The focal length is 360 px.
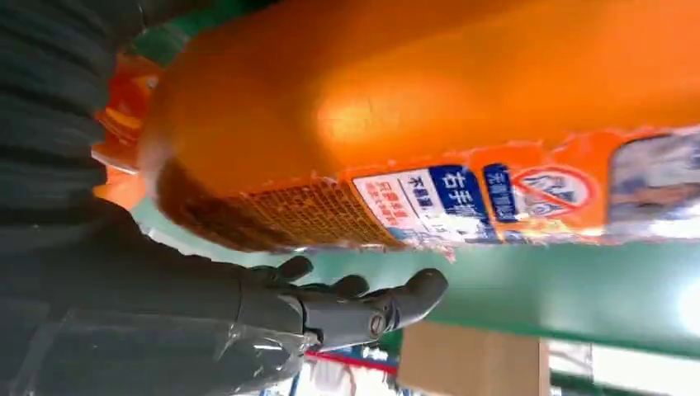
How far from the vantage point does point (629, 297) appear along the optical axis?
0.899 feet

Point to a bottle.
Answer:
[430, 108]

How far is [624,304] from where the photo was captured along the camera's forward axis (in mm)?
294

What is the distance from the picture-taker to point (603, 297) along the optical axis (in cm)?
28.8
